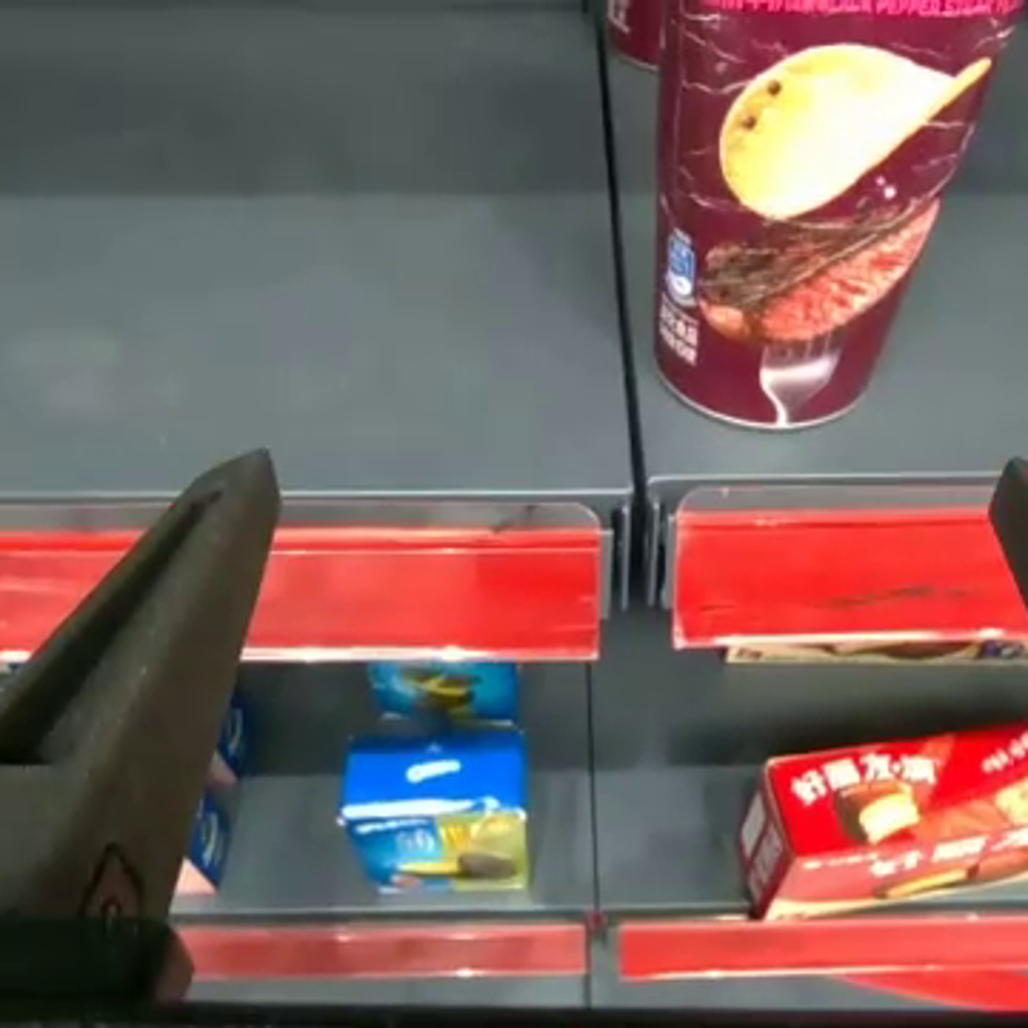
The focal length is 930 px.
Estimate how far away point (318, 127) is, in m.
0.35
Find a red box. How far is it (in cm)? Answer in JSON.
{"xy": [886, 823], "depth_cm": 47.0}
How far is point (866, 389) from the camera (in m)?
0.26
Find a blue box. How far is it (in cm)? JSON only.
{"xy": [438, 789], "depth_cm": 45.6}
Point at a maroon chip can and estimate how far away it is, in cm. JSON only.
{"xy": [823, 89], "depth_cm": 18.3}
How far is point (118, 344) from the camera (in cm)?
28.1
